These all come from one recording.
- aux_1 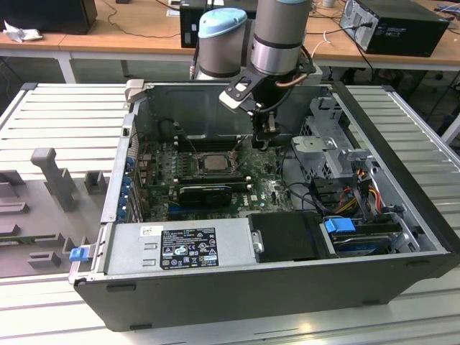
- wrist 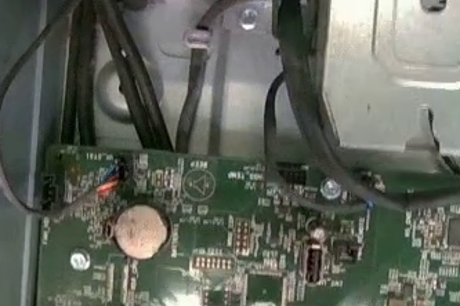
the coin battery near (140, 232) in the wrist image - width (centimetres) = 2.1
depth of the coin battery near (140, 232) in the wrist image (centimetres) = 20.5
